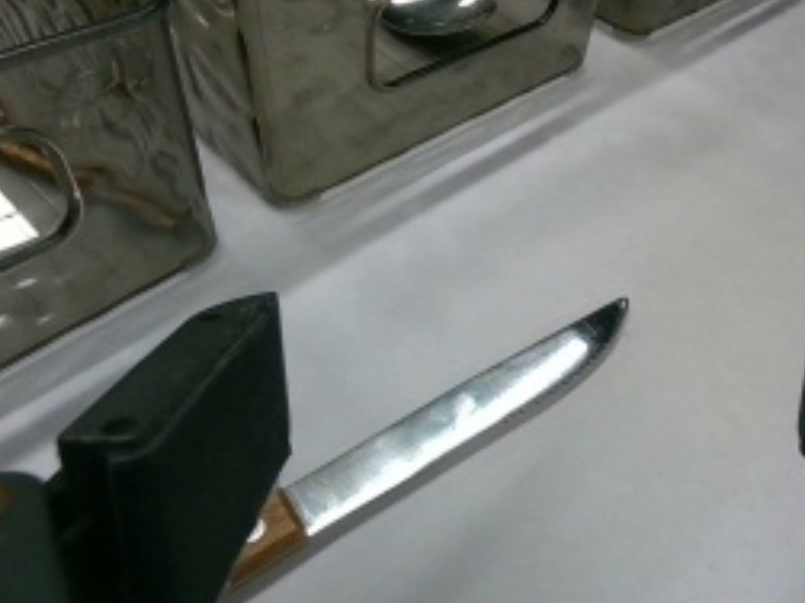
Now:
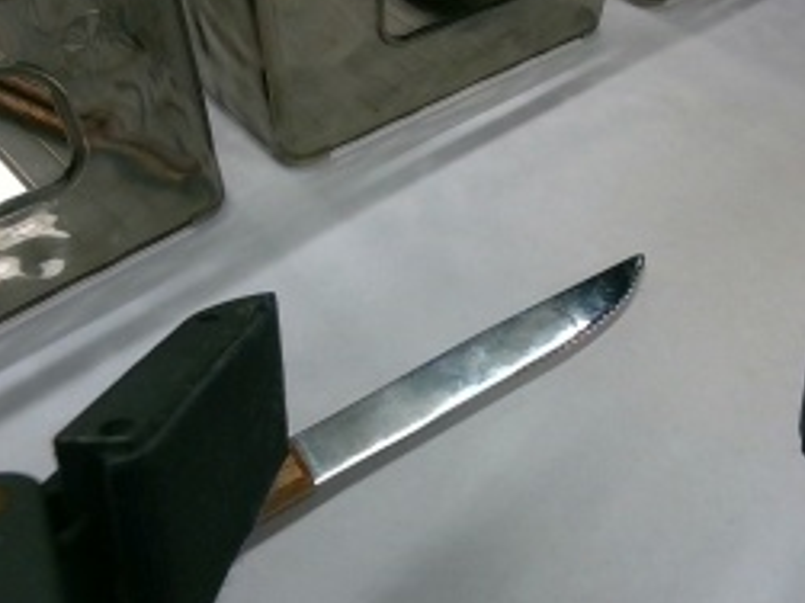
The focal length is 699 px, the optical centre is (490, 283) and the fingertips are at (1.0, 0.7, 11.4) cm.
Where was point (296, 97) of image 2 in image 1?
[287, 141]
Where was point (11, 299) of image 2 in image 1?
[6, 350]
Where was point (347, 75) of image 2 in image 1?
[338, 118]
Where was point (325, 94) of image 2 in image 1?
[316, 137]
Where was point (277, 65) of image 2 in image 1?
[268, 112]
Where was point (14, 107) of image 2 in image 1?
[11, 153]
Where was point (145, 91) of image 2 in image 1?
[140, 141]
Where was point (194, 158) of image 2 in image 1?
[186, 204]
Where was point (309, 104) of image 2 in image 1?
[300, 147]
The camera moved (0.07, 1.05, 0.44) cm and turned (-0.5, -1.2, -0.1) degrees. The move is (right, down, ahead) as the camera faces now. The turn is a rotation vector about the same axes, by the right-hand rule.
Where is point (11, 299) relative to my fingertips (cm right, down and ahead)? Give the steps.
Same point in image 1: (6, 350)
Lens distortion: small
Corrected for the turn = (6, 350) rotated by (0.5, 1.2, 0.1) degrees = (28, 342)
Parallax in y = 342 - 299 = 43 px
Pixels from centre = 342 - 283 = 59 px
Depth = (focal length · move down - pixels from centre · move ahead) / parallax = (699 · 1.05 - 59 · 0.44) / 43 = (733.95 - 25.96) / 43 = 707.99 / 43 = 16.5 cm
Right of the camera = (x - centre x) · depth / focal length = (11 - 490) · 16.5 / 699 = -11.3 cm
Down from the camera = (y - centre y) · depth / focal length = (299 - 283) · 16.5 / 699 = 0.4 cm
Offset = (right, down, depth) - fingertips = (-11.3, 0.4, 16.5) - (1.0, 0.7, 11.4) = (-12.3, -0.3, 5.1) cm
Between the fingers? no
